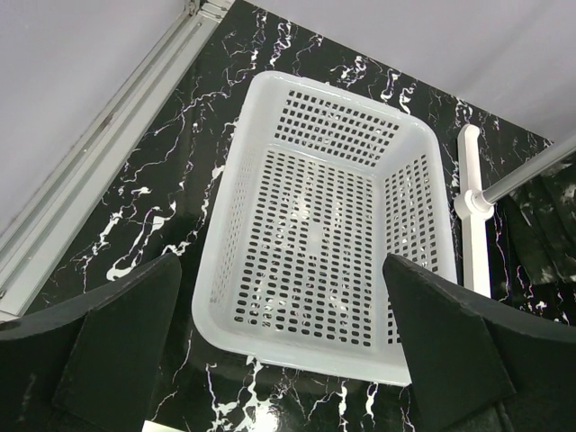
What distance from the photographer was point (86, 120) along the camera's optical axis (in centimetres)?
49.2

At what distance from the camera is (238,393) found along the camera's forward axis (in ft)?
1.191

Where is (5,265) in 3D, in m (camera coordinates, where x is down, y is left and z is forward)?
(0.050, 0.304, 0.372)

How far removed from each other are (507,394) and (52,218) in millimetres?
468

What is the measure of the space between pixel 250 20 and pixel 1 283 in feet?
1.901

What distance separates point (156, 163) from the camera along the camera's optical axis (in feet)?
1.509

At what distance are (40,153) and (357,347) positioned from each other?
0.450 m

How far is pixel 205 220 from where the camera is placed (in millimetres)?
442

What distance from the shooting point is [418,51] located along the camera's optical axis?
2.228 ft

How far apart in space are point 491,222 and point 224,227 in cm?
47.6

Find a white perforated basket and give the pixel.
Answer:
[342, 90]

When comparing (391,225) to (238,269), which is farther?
(391,225)

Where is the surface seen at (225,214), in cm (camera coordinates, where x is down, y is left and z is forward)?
(-0.4, 6.1, 33.8)

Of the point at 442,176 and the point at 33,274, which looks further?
the point at 442,176

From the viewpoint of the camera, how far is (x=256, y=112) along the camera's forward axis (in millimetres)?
425

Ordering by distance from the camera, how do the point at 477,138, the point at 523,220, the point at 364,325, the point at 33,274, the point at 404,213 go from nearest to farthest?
the point at 33,274, the point at 364,325, the point at 404,213, the point at 523,220, the point at 477,138

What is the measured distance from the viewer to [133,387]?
0.103 metres

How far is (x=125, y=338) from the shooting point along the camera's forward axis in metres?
0.097
